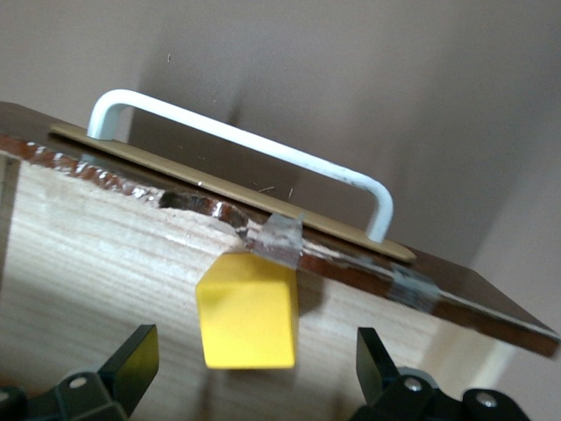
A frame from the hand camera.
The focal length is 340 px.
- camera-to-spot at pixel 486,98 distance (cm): 29.1
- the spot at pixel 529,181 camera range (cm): 30.4
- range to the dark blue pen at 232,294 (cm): Dark blue pen not visible.
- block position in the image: 247,310
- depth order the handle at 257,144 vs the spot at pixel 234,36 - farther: spot at pixel 234,36
